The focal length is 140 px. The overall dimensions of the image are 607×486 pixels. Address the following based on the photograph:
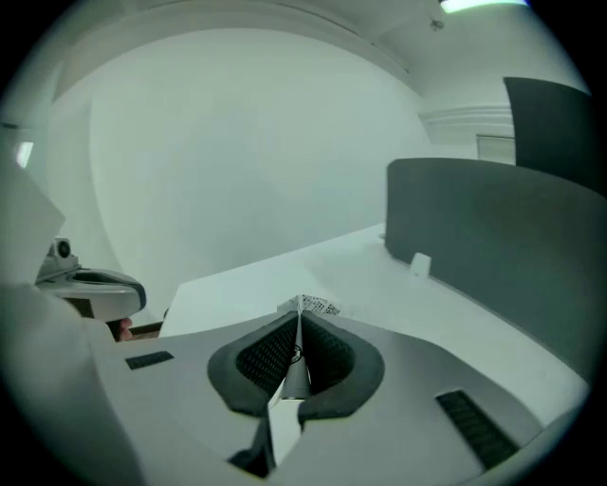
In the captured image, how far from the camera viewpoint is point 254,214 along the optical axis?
1.416 feet

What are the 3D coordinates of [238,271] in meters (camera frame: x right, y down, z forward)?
(-0.190, 0.093, 0.405)

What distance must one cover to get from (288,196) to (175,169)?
1.182 feet

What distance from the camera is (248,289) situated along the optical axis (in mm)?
330

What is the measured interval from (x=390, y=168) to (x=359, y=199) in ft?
0.904

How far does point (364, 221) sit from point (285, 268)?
1.332 ft

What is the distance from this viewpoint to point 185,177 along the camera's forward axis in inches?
12.95

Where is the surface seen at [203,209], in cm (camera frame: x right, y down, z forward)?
(-29.3, -9.5, 37.3)

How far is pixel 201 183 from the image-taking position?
0.352 meters

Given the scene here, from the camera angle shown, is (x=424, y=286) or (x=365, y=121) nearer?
(x=424, y=286)

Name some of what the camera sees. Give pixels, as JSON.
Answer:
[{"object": "printed paper scrap", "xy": [315, 306]}]

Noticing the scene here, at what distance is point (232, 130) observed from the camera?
338mm

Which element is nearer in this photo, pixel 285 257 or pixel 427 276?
pixel 427 276

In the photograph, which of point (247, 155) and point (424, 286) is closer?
point (424, 286)

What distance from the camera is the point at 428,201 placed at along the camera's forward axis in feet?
0.730

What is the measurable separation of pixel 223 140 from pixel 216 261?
37.7 cm

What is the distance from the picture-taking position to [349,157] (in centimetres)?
48.5

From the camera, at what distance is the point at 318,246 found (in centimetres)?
49.7
